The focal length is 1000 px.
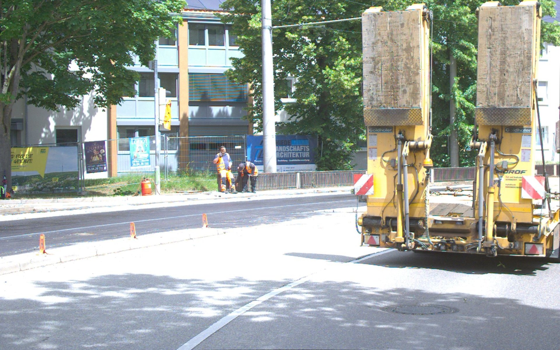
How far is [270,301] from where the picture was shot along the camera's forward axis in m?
10.5

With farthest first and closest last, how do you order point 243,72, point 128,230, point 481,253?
point 243,72 → point 128,230 → point 481,253

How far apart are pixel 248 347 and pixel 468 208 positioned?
252 inches

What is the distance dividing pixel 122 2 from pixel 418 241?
1962 centimetres

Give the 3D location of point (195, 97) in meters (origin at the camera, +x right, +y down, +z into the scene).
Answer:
(-4.12, -3.63, 49.69)

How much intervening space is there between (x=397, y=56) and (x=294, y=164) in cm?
2961

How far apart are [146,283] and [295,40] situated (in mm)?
31179

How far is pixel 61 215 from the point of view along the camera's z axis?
2395 cm

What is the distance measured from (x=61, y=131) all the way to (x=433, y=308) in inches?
1551

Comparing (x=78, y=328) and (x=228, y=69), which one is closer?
(x=78, y=328)

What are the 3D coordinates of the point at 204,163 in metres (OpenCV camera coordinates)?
(-3.68, -0.40, 50.02)

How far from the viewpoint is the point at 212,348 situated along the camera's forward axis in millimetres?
7925

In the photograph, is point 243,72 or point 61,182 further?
point 243,72

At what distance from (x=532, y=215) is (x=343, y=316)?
3927mm

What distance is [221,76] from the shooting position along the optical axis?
50245mm

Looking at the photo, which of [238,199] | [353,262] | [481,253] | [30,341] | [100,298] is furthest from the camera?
[238,199]

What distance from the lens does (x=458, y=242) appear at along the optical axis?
12.9 meters

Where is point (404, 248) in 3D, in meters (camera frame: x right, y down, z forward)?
(1.63, 0.99, 12.93)

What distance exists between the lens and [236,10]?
4416 centimetres

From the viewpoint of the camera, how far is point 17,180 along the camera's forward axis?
3148 cm

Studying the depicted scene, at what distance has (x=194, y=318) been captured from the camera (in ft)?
30.8

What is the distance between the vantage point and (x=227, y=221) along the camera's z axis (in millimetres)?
22105
